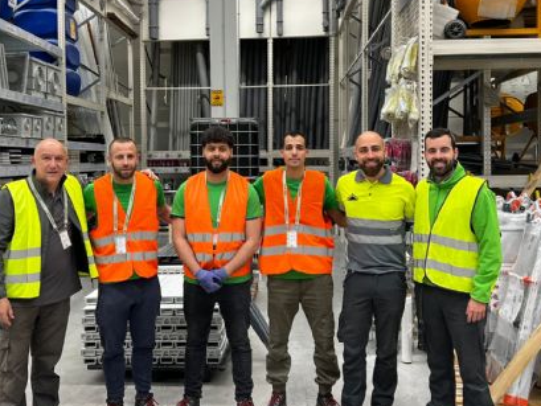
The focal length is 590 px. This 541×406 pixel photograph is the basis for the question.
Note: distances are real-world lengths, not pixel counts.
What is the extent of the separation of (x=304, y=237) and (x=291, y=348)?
1718mm

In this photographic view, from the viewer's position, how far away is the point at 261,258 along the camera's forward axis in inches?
126

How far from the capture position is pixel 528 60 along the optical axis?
17.8 feet

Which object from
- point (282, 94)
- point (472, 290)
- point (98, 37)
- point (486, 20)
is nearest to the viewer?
point (472, 290)

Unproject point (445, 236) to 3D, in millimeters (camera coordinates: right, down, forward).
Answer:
(845, 158, 2921)

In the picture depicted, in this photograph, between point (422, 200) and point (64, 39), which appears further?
point (64, 39)

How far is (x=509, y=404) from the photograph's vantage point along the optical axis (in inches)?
129

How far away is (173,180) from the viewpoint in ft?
35.4

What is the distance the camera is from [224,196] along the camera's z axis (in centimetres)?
315

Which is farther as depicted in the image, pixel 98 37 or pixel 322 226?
pixel 98 37

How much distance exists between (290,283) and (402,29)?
280 cm

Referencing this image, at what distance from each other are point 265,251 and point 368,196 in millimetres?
621

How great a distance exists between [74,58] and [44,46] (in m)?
0.91

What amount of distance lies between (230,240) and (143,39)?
843cm

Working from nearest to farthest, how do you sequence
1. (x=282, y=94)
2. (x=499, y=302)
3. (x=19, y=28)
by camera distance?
(x=499, y=302) → (x=19, y=28) → (x=282, y=94)

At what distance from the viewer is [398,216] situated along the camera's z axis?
3.07 m

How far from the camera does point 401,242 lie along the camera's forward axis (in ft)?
10.1

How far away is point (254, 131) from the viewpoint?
18.2 ft

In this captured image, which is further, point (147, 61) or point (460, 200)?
point (147, 61)

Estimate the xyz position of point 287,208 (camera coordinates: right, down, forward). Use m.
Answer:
(0.09, 0.03, 3.22)

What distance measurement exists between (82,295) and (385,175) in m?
4.46

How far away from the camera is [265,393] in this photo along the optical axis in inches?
147

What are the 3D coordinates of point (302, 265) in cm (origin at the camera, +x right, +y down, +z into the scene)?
(16, 32, 314)
